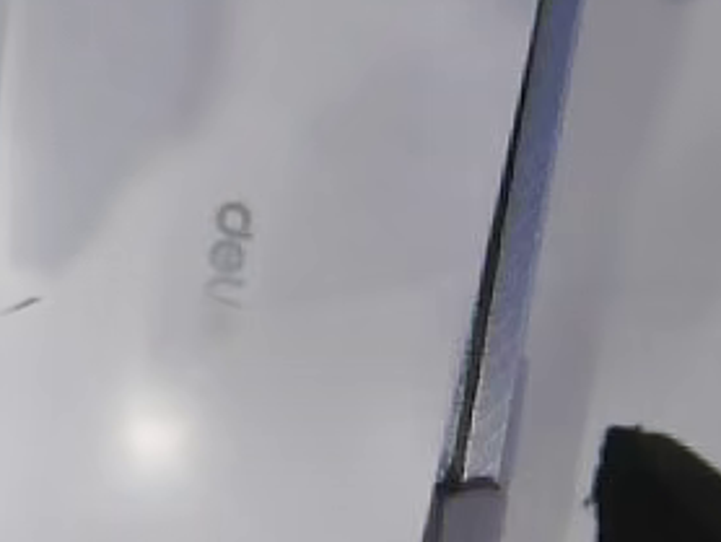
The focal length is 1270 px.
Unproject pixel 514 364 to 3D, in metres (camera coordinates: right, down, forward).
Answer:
(0.023, 0.014, 0.194)

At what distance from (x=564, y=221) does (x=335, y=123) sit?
0.059 m

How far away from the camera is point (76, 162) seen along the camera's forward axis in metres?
0.154

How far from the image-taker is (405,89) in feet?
0.504

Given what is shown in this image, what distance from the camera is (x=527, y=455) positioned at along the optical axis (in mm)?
212

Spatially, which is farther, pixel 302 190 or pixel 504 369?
pixel 504 369

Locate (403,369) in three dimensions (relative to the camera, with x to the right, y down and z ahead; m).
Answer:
(0.005, 0.012, 0.162)

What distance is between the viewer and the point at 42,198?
155 mm

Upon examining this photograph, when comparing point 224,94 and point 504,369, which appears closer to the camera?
point 224,94

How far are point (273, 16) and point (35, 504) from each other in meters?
0.072

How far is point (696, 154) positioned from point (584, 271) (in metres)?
0.024

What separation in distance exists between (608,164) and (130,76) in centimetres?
8.0

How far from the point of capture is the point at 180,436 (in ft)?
0.538

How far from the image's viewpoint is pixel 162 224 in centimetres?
15.6

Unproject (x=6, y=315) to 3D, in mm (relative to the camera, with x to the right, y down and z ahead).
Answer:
(-45, 6, 159)

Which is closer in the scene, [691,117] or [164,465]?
[164,465]

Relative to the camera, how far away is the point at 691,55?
0.637 ft

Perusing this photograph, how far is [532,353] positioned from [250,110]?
75 millimetres

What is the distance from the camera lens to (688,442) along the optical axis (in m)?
0.211

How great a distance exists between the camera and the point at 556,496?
0.214m
